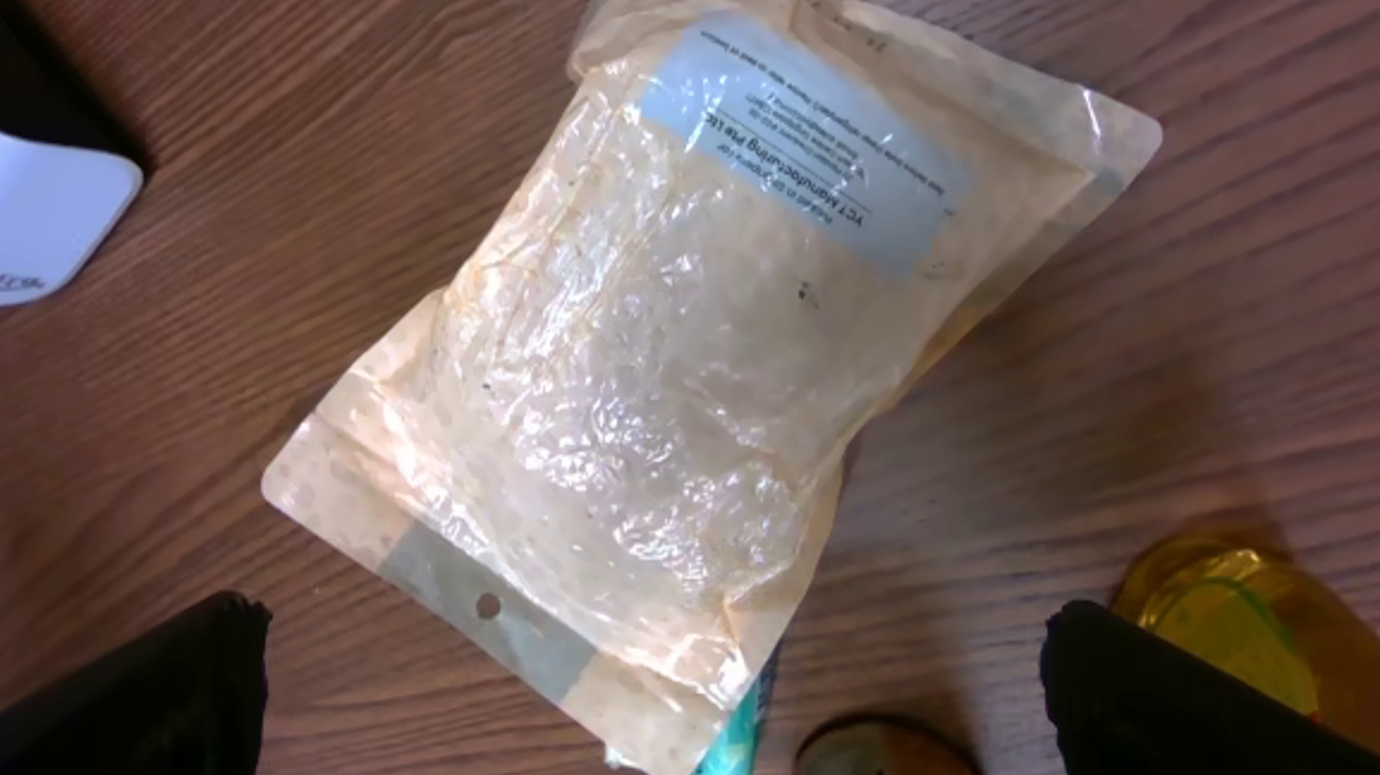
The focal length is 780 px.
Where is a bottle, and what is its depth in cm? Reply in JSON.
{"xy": [1216, 594], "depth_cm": 19.6}
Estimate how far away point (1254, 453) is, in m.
0.21
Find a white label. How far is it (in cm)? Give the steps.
Pixel: (759, 104)
Opposite edges: (672, 52), (943, 220)
Span in pixels = √((943 - 672)² + (220 - 52)²) = 319 px
Physical span ≈ 7.6 cm
Distance from the camera = focal length · physical span / span in pixels = 780 · 7.6 / 319 = 18.6 cm
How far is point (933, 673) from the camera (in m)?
0.25
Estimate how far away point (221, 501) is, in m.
0.32
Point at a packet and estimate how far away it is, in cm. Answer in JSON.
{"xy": [816, 175], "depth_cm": 18.7}
